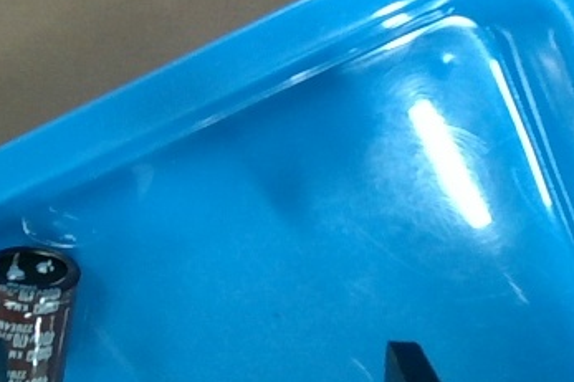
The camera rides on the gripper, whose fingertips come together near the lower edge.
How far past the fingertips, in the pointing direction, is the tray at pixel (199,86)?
5 millimeters
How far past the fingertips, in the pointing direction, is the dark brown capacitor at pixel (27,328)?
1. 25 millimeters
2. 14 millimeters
1
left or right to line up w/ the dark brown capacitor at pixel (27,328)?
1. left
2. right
1
